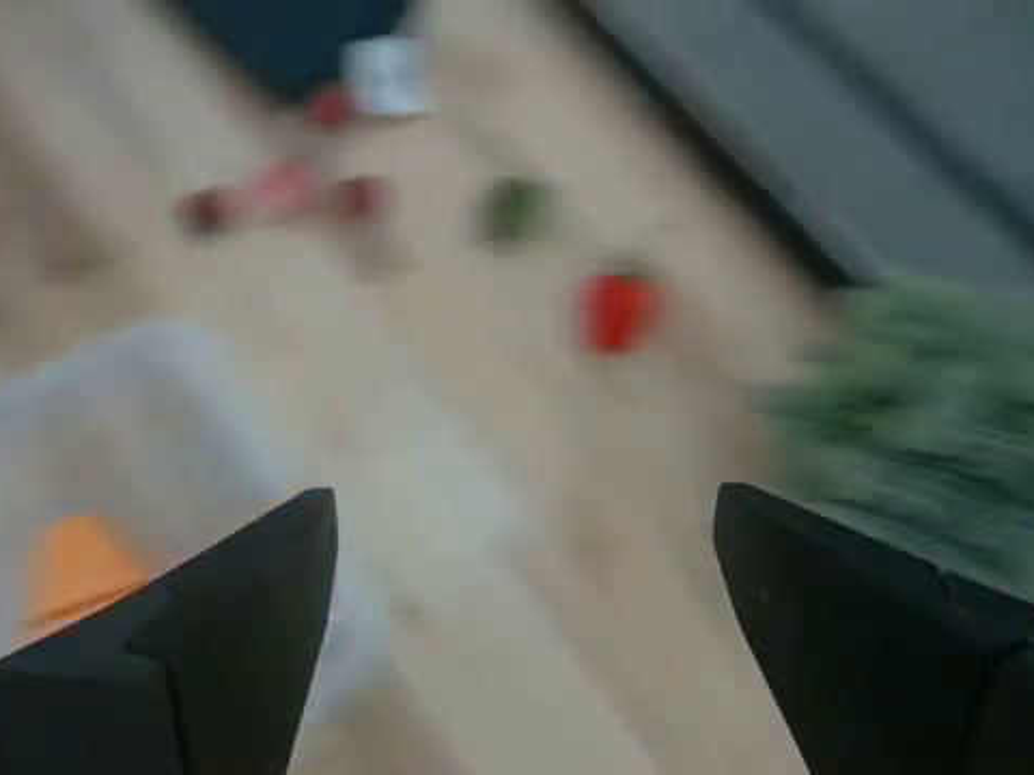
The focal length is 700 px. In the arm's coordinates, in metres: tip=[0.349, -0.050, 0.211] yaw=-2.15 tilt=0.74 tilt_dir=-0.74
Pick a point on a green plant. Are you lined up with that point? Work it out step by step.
Green plant: pixel (963, 416)
Going straight down, the gripper lands at: (414, 611)
Offset right in the picture ≈ 0.185 m
Offset up in the picture ≈ 0.059 m
Picture right, in the arm's axes = (cos(yaw), sin(yaw)) = (cos(-2.15), sin(-2.15)) = (-0.547, -0.837)
Picture up, in the arm's axes = (-sin(yaw), cos(yaw)) = (0.837, -0.547)
Move = offset right * picture right + offset up * picture up = 0.185 * (-0.547, -0.837) + 0.059 * (0.837, -0.547) = (-0.052, -0.187) m
New position = tip + move = (0.349, -0.050) + (-0.052, -0.187) = (0.297, -0.237) m
Length of the move = sqrt((-0.052)^2 + (-0.187)^2) = 0.194 m
Lined up (within 0.02 m)? 0.194 >= 0.02, so no
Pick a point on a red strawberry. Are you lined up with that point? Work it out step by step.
Red strawberry: pixel (619, 302)
Going straight down, the gripper lands at: (414, 611)
Offset right in the picture ≈ 0.100 m
Offset up in the picture ≈ 0.151 m
Picture right, in the arm's axes = (cos(yaw), sin(yaw)) = (cos(-2.15), sin(-2.15)) = (-0.547, -0.837)
Picture up, in the arm's axes = (-sin(yaw), cos(yaw)) = (0.837, -0.547)
Move = offset right * picture right + offset up * picture up = 0.100 * (-0.547, -0.837) + 0.151 * (0.837, -0.547) = (0.072, -0.166) m
New position = tip + move = (0.349, -0.050) + (0.072, -0.166) = (0.421, -0.216) m
Length of the move = sqrt(0.072^2 + (-0.166)^2) = 0.181 m
Lined up (within 0.02 m)? 0.181 >= 0.02, so no
